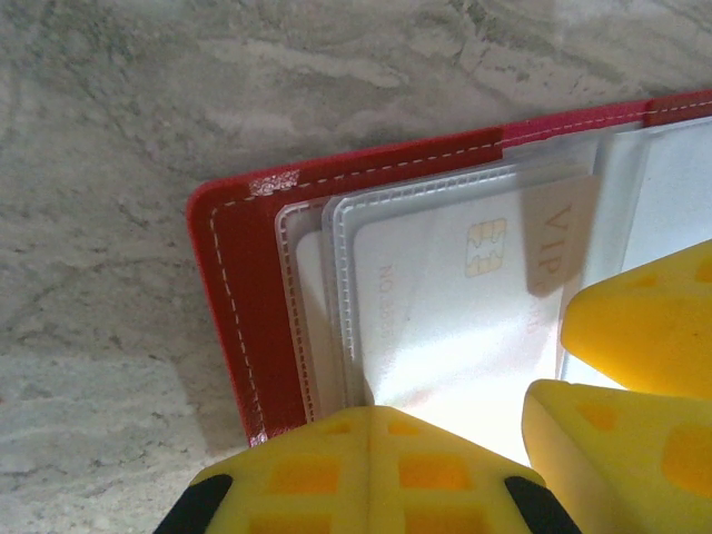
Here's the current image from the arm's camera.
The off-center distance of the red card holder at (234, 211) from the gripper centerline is 2.2 cm left.
